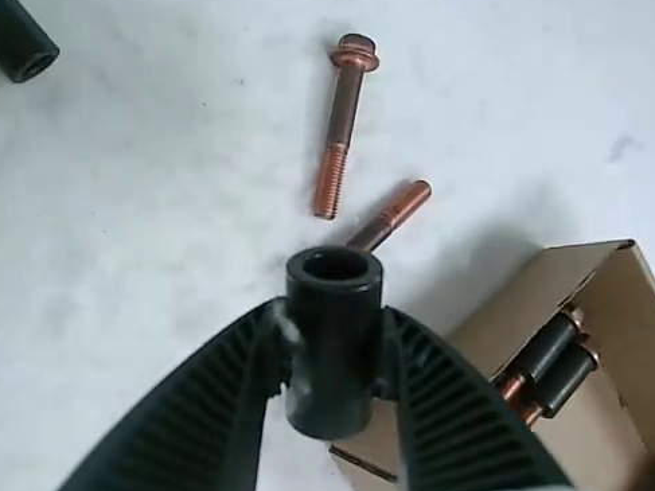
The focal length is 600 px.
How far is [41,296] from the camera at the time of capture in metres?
0.23

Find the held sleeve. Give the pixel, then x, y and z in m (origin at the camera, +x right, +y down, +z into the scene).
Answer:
[331, 375], at (0.001, 0.027, 0.125)

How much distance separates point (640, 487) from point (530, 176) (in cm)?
18.9

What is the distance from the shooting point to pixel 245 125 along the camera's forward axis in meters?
0.26

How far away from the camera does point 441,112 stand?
30.5 cm

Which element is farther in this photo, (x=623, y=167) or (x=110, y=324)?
(x=623, y=167)

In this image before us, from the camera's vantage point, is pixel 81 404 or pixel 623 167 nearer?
pixel 81 404

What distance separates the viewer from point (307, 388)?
127 millimetres

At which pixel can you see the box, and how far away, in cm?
(651,400), 31.2 cm

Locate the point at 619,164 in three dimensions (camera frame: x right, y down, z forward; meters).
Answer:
(0.173, -0.048, 0.354)

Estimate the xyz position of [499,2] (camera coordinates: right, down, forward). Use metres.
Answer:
(0.094, -0.132, 0.330)

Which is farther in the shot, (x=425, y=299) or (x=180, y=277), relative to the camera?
(x=425, y=299)

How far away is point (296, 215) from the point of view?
26.8 cm

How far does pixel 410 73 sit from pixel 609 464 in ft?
0.78

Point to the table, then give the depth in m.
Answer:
(121, 233), 0.239 m

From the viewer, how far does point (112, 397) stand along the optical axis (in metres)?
0.23

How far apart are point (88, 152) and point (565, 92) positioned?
0.26 metres

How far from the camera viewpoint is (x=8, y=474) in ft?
0.71

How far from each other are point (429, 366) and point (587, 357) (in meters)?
0.21

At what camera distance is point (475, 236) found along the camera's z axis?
0.995ft
